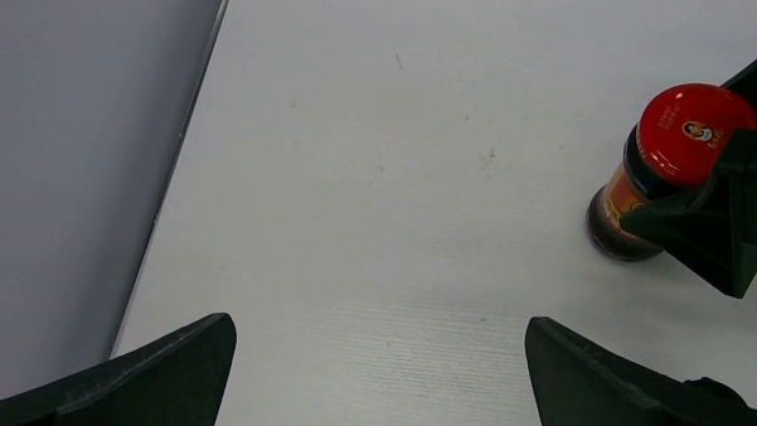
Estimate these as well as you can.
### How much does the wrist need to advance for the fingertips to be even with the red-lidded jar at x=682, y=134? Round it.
14 centimeters

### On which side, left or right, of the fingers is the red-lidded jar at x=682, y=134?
Right

